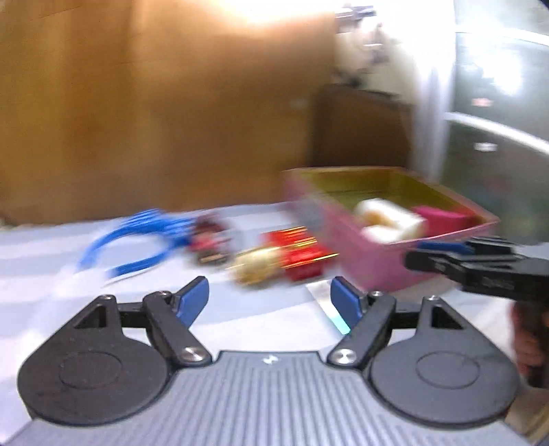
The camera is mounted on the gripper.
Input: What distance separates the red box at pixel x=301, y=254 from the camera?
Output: ~301 mm
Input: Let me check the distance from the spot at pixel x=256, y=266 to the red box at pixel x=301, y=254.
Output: ~57 mm
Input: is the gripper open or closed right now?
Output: it's open
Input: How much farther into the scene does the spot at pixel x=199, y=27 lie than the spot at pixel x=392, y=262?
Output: ~104 mm
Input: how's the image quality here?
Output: the scene is bright but quite blurry, while the gripper in front looks sharper.
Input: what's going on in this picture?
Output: a black gripper is held over a pale table with a pinkish-red box, a curved blue item and a few small red, gold and dark things on it.
